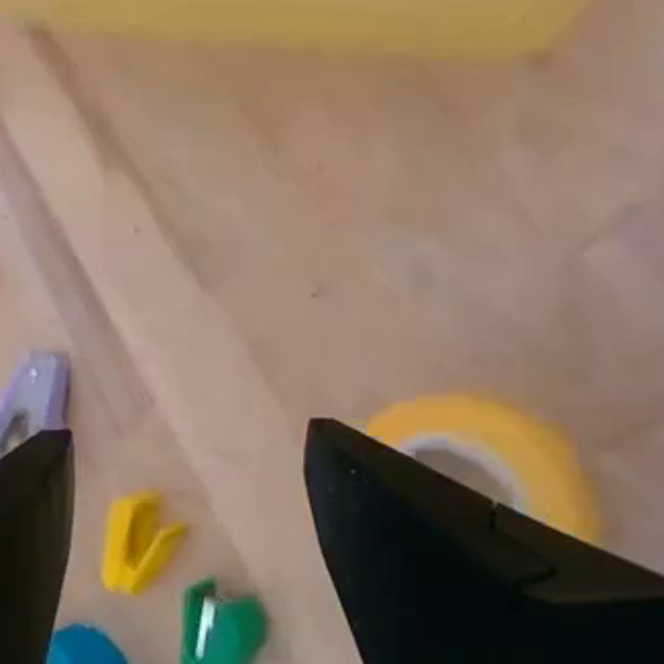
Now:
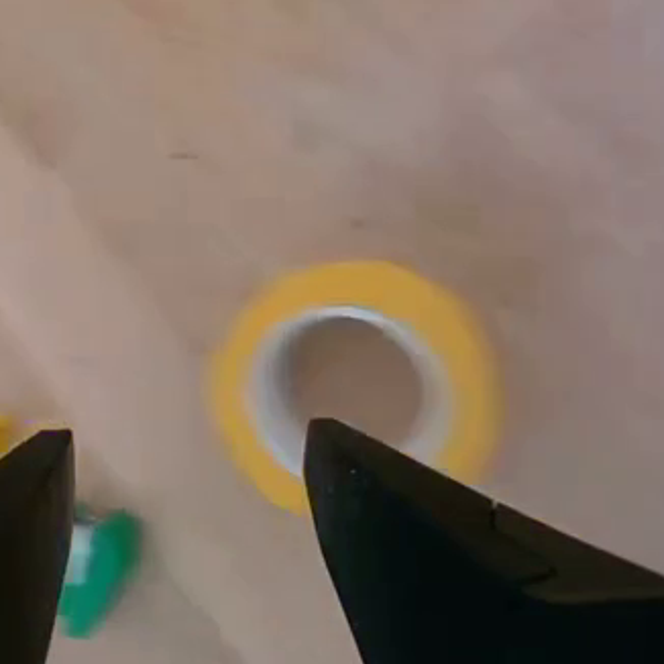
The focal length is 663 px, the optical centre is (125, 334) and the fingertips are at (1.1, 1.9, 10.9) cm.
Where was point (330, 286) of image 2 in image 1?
[435, 415]
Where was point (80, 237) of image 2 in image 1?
[231, 350]
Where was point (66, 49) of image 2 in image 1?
[231, 200]
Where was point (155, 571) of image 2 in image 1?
[278, 655]
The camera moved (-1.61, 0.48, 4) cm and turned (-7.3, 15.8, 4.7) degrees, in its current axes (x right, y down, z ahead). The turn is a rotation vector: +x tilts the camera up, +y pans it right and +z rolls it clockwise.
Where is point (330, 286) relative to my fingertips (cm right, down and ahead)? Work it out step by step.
Same point in image 1: (435, 415)
Lens distortion: small
Without the rotation = (435, 415) rotated by (7.3, -15.8, -4.7) degrees = (234, 310)
Disparity in x = 234 - 330 = -96 px
Pixels from centre = 234 - 125 = 109 px
Depth = (focal length * move right - pixels from centre * move ahead) / disparity = (663 * (-1.61) - 109 * 4) / (-96) = (-1067.43 - 436) / (-96) = -1503.43 / (-96) = 15.7 cm
Right of the camera = (x - centre x) * depth / focal length = (330 - 125) * 15.7 / 663 = 4.9 cm
Down from the camera = (y - centre y) * depth / focal length = (286 - 334) * 15.7 / 663 = -1.1 cm
Offset = (right, down, depth) - fingertips = (4.9, -1.1, 15.7) - (1.1, 1.9, 10.9) = (3.8, -3.0, 4.8) cm
Between the fingers? no
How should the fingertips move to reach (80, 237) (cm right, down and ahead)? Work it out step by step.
Same point in image 1: (231, 350)
Lens distortion: small
Without the rotation = (231, 350) rotated by (7.3, -15.8, -4.7) degrees = (44, 264)
Disparity in x = 44 - 80 = -36 px
Pixels from centre = 44 - 125 = -81 px
Depth = (focal length * move right - pixels from centre * move ahead) / disparity = (663 * (-1.61) - (-81) * 4) / (-36) = (-1067.43 - (-324)) / (-36) = -743.43 / (-36) = 20.7 cm
Right of the camera = (x - centre x) * depth / focal length = (80 - 125) * 20.7 / 663 = -1.4 cm
Down from the camera = (y - centre y) * depth / focal length = (237 - 334) * 20.7 / 663 = -3.0 cm
Offset = (right, down, depth) - fingertips = (-1.4, -3.0, 20.7) - (1.1, 1.9, 10.9) = (-2.5, -4.9, 9.8) cm
Between the fingers? no
